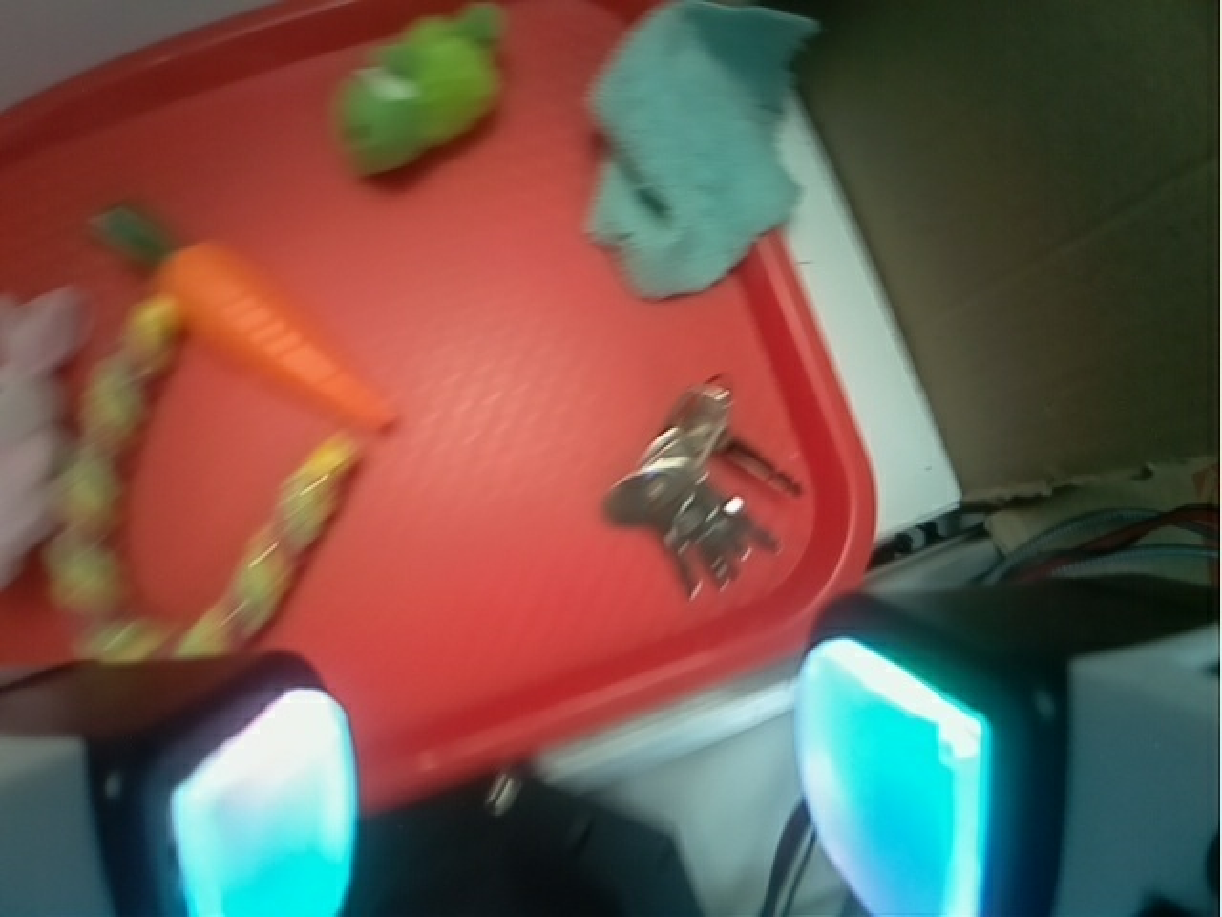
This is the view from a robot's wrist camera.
Q1. Which side edge of the image, right or left, would the orange toy carrot reach first if pushed sideways along the shortest route out?
A1. left

Q2. Imagine showing someone this image flipped left-to-right; which object would they see farther left, the pink plush bunny or the orange toy carrot?
A2. the orange toy carrot

Q3. Once the image is turned upside down by a half-turn rotation, is the pink plush bunny on the right or left of the green plush toy?
A3. right

